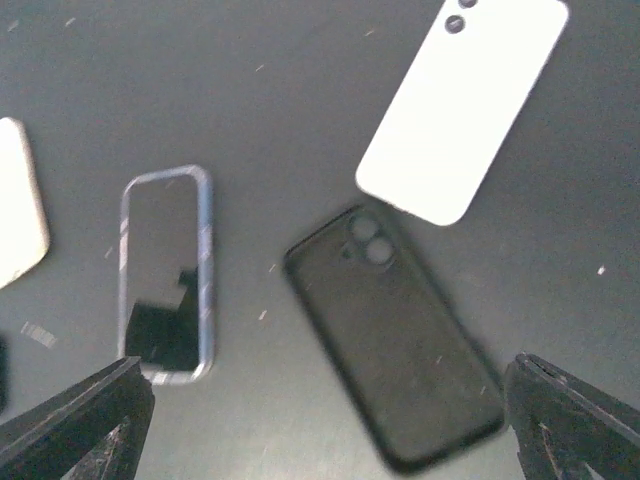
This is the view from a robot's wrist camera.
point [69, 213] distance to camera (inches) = 13
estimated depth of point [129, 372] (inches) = 3
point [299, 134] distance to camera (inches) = 11
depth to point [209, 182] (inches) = 12
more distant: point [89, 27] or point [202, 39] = point [89, 27]
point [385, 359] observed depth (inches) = 9
